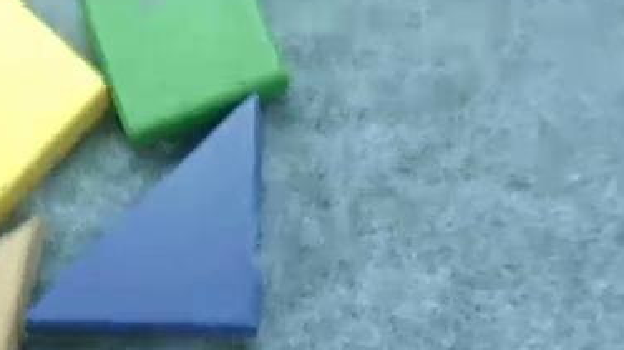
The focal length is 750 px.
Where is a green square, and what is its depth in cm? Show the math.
Pixel: (183, 42)
Edges: (104, 67), (257, 8)
Size in the image = √((257 - 104)² + (67 - 8)²) = 164 px
True size ≈ 3.4 cm
Depth = focal length × true size / size in the image = 750 × 3.4 / 164 = 15.5 cm
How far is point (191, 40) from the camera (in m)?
0.153
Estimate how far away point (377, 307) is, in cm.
15.2
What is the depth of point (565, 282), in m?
0.151
